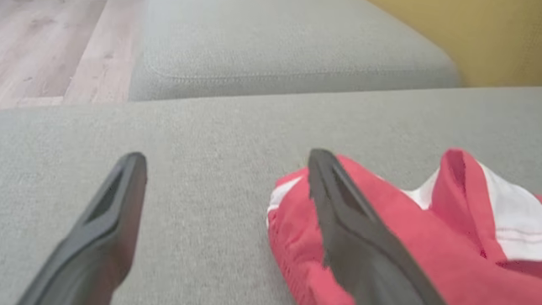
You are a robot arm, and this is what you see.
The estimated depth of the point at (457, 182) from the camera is 26.7 cm.
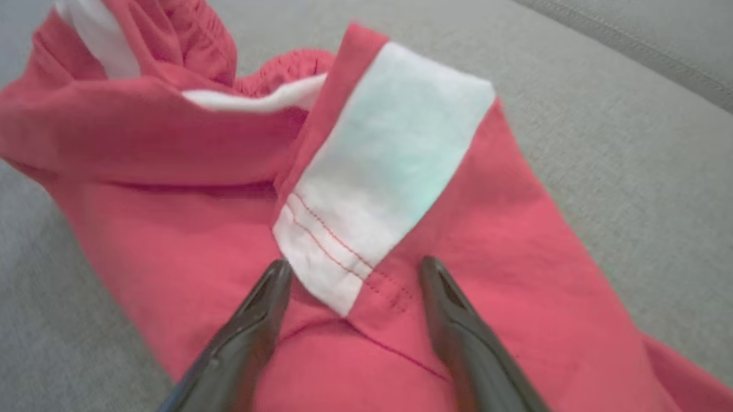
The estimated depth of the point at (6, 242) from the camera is 14.0 cm.
